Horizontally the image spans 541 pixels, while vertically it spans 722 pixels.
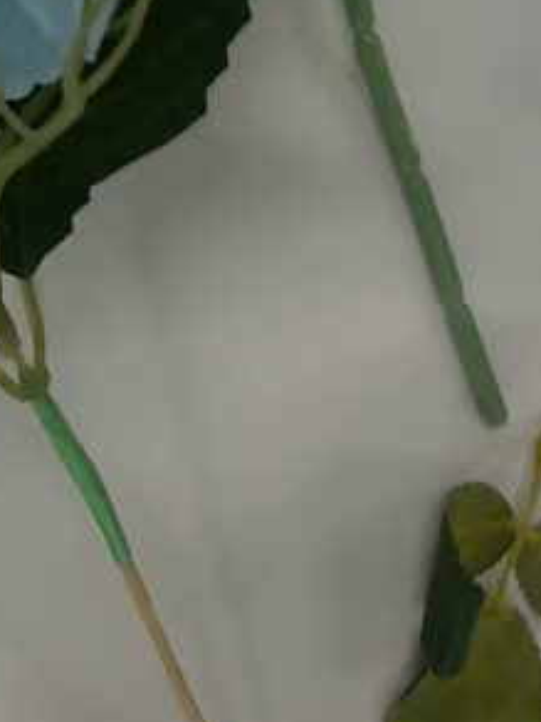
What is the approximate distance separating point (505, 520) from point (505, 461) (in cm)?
1.4

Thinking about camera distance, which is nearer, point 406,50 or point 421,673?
point 406,50

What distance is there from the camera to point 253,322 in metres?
0.213

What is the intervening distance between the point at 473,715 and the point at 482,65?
15.3 cm

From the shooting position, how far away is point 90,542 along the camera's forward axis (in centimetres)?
21.7

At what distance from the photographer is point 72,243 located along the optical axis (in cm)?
20.0

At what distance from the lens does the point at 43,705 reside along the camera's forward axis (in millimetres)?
224

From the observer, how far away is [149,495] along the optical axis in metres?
0.217

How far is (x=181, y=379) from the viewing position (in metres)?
0.213

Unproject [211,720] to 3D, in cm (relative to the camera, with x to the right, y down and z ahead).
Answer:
(-1.4, 8.6, 23.6)

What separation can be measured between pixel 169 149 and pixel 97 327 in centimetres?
4.1

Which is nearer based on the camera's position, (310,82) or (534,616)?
(310,82)

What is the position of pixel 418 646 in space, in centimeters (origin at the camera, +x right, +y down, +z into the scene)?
(3.7, 7.0, 24.5)

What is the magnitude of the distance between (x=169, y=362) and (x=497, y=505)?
0.086 metres

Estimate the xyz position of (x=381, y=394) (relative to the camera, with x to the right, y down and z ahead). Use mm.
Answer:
(25, 7, 225)

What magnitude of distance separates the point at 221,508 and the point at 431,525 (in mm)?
52

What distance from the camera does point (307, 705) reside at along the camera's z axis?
24.1 centimetres

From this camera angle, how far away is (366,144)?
0.688 feet

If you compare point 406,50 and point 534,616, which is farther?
point 534,616

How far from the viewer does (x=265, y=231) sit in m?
0.209
